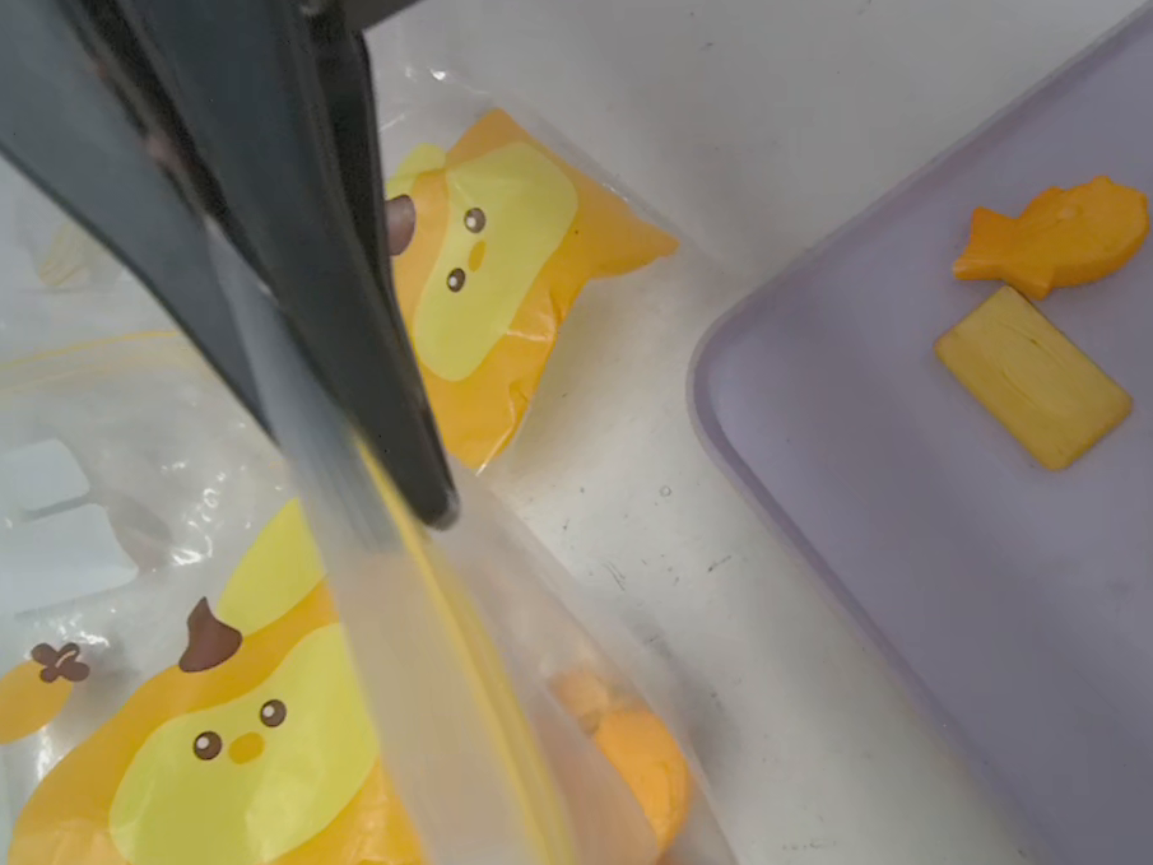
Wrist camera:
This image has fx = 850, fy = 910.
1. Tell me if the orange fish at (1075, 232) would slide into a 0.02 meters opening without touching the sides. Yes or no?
no
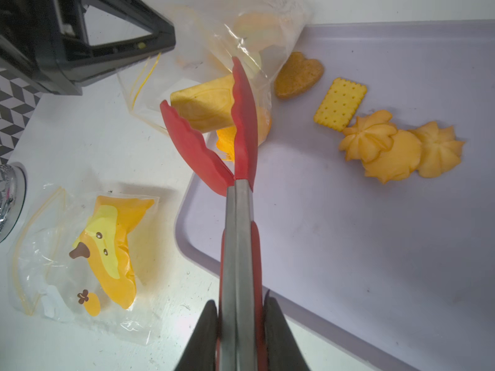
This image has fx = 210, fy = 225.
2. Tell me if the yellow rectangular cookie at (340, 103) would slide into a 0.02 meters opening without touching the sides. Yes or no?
no
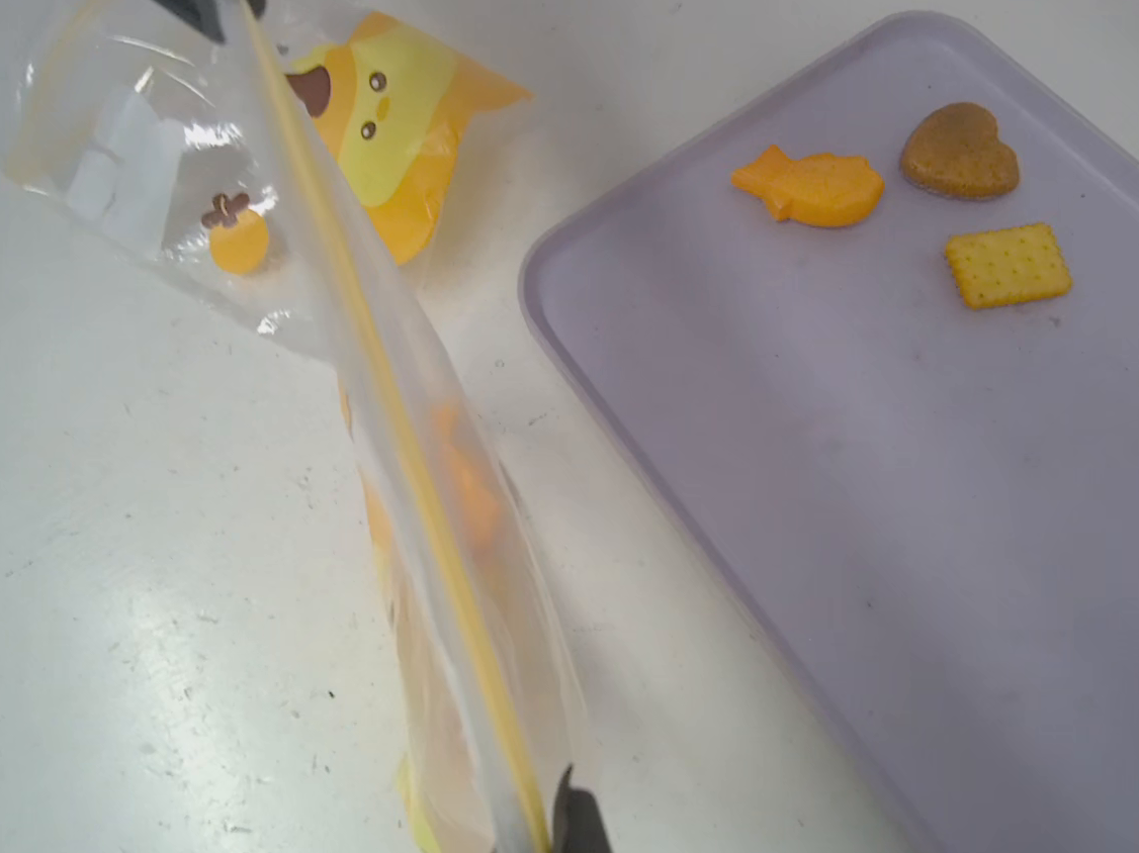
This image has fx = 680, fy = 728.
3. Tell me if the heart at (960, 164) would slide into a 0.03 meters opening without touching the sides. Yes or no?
no
